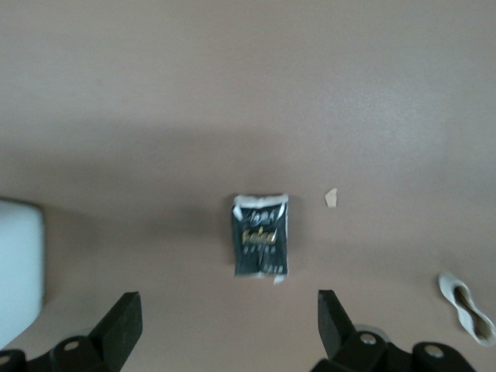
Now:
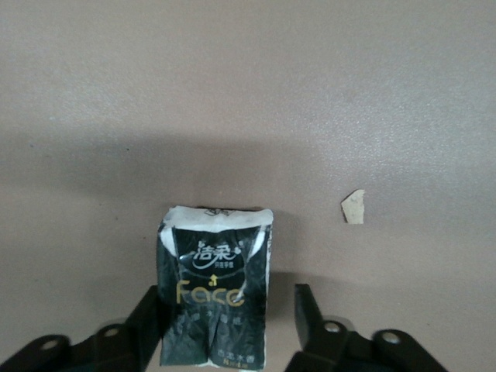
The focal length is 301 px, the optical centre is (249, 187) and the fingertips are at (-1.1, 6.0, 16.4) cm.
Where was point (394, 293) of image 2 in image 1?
[353, 244]
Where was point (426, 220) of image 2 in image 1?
[370, 205]
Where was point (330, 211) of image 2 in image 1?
[318, 199]
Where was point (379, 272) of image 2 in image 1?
[345, 233]
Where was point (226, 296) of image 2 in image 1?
[267, 239]
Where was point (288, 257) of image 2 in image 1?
[296, 223]
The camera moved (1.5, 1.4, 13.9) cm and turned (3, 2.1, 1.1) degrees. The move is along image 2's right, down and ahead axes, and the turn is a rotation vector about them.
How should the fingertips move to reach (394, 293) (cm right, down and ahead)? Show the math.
In image 1: (353, 244)
Lens distortion: small
With the camera's turn undone = (353, 244) rotated by (-3, -2.1, -1.1) degrees = (343, 258)
Shift in x = 343 - 394 = -51 px
Pixels from centre = 343 - 249 = 94 px
Depth = (focal length * move right - pixels from centre * move ahead) / shift = (301 * 1.5 - 94 * 13.9) / (-51) = (451.5 - 1306.6) / (-51) = -855.1 / (-51) = 16.8 cm
Right of the camera = (x - centre x) * depth / focal length = (394 - 249) * 16.8 / 301 = 8.1 cm
Down from the camera = (y - centre y) * depth / focal length = (293 - 187) * 16.8 / 301 = 5.9 cm
Offset = (right, down, depth) - fingertips = (8.1, 5.9, 16.8) - (-1.1, 6.0, 16.4) = (9.2, -0.1, 0.4) cm
Would closing now pinch that exact spot? no
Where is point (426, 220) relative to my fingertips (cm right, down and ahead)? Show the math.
In image 1: (370, 205)
Lens distortion: small
With the camera's turn undone = (370, 205) rotated by (-3, -2.1, -1.1) degrees = (358, 218)
Shift in x = 358 - 426 = -68 px
Pixels from centre = 358 - 249 = 109 px
Depth = (focal length * move right - pixels from centre * move ahead) / shift = (301 * 1.5 - 109 * 13.9) / (-68) = (451.5 - 1515.1) / (-68) = -1063.6 / (-68) = 15.6 cm
Right of the camera = (x - centre x) * depth / focal length = (426 - 249) * 15.6 / 301 = 9.2 cm
Down from the camera = (y - centre y) * depth / focal length = (220 - 187) * 15.6 / 301 = 1.7 cm
Offset = (right, down, depth) - fingertips = (9.2, 1.7, 15.6) - (-1.1, 6.0, 16.4) = (10.3, -4.3, -0.8) cm
Would closing now pinch that exact spot? no
